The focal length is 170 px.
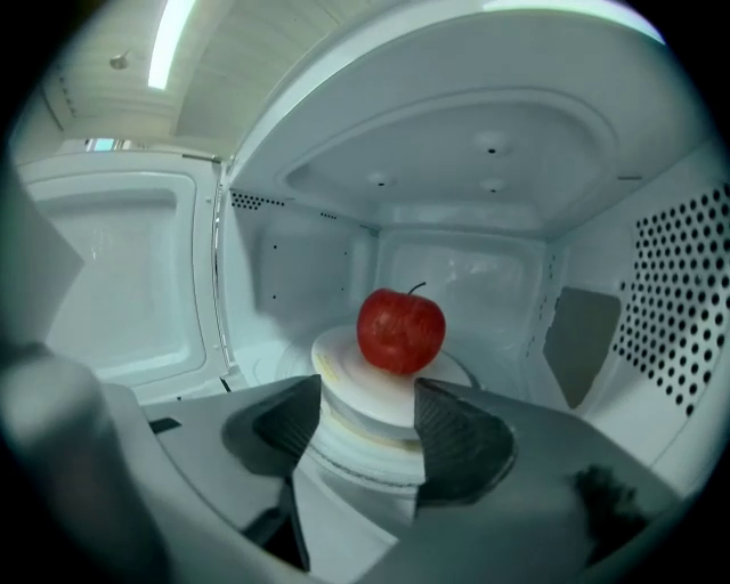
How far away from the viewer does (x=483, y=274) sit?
0.751 feet

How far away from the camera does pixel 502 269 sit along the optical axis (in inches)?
8.29

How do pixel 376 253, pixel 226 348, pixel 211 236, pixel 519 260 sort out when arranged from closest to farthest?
pixel 211 236, pixel 226 348, pixel 519 260, pixel 376 253

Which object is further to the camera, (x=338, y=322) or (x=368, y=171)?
(x=338, y=322)

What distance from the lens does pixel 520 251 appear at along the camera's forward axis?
0.191 m

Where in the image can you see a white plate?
(342, 383)

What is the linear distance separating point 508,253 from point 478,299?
0.263 feet

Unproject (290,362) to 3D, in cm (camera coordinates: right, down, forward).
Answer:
(-8.6, 7.9, 17.5)

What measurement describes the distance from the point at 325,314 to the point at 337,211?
0.158m

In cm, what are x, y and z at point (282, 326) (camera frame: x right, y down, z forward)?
(-11.2, 4.6, 20.9)

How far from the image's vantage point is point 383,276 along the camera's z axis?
0.331 metres

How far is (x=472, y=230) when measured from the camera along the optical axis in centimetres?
22.3

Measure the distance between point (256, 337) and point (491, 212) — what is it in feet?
1.085

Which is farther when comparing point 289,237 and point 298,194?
point 289,237

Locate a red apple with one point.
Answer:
[399,331]

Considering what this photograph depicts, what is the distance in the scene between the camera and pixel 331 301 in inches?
11.01

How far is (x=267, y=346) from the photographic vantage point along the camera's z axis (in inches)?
7.50

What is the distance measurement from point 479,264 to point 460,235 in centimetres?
5.3

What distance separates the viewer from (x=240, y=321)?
0.163 meters
